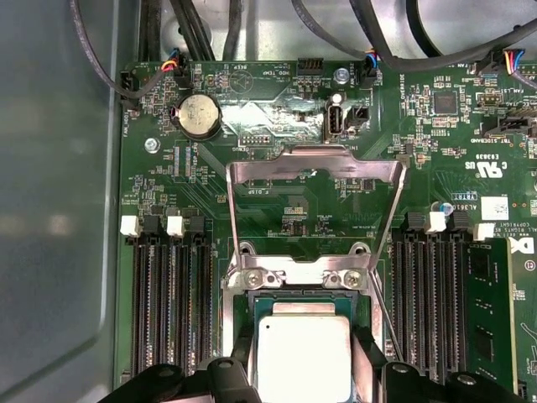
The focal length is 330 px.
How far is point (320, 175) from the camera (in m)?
0.163
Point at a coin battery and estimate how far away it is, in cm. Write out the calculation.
Location: (197, 114)
Edges: (181, 99), (216, 133)
Size in the image = sqrt((216 - 181)^2 + (133 - 99)^2) = 49 px
Actual size ≈ 2.4 cm
Distance from the camera = focal length * actual size / size in the image = 330 * 2.4 / 49 = 16.2 cm
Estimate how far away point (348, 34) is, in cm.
18.3
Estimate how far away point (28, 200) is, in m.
0.107
